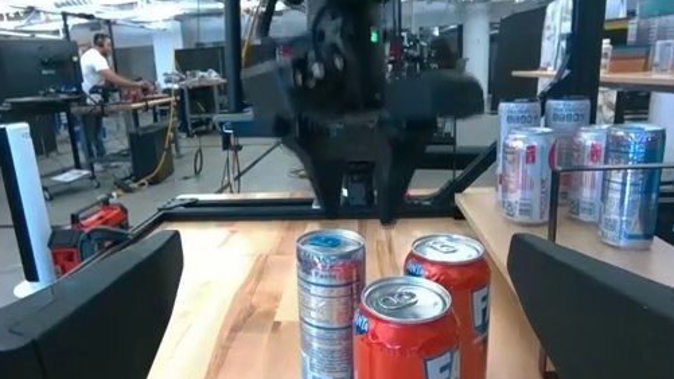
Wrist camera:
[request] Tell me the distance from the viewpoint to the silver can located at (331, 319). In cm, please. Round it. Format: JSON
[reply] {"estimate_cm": 32}
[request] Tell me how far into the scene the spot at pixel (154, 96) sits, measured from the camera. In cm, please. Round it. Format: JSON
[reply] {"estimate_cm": 469}
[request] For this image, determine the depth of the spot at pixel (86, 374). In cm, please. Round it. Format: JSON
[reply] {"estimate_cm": 7}
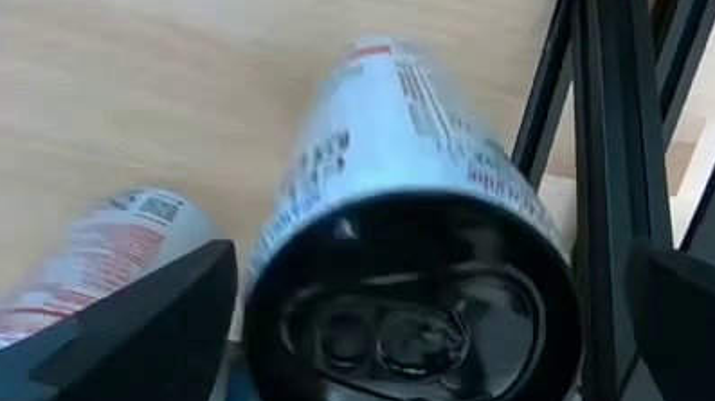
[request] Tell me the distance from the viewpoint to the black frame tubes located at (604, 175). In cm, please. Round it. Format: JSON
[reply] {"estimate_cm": 18}
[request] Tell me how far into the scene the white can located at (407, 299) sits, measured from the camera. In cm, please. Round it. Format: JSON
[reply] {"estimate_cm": 10}
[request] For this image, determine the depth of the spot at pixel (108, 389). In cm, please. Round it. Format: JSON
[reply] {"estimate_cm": 7}
